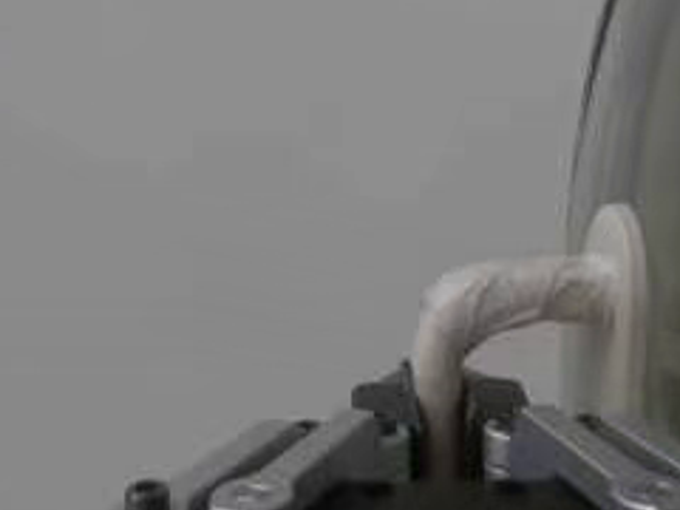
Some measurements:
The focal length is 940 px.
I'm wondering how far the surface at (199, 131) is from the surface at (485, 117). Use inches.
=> Approx. 6 in
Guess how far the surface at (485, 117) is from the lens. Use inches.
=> Approx. 20 in
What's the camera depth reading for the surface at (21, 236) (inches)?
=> Approx. 21 in
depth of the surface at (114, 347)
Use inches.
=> Approx. 21 in
